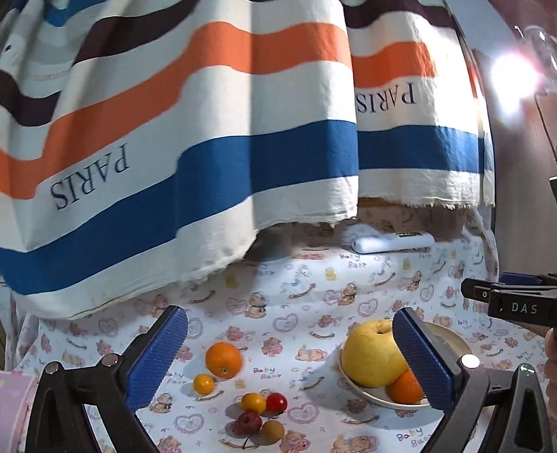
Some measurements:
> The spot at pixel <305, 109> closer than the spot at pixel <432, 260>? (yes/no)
yes
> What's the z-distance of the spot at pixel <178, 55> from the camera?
8.6 in
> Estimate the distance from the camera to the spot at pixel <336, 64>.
9.4 in
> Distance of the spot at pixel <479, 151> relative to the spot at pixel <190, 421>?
22.3 in
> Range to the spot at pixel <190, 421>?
7.8 in
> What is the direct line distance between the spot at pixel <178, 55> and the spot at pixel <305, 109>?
6.6 in
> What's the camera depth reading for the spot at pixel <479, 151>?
11.4 in
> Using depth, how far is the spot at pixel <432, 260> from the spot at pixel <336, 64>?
13.4 in
